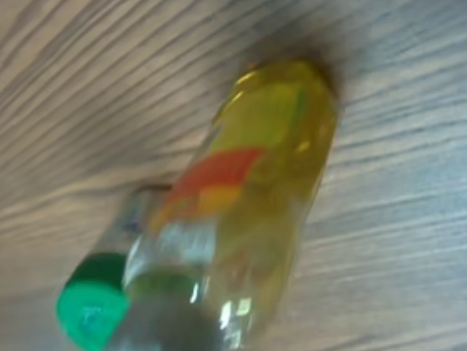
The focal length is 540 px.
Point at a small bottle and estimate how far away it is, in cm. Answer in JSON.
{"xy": [209, 261], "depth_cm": 15.3}
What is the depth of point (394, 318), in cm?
32.3
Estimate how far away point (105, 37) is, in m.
0.280
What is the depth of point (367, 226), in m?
0.291
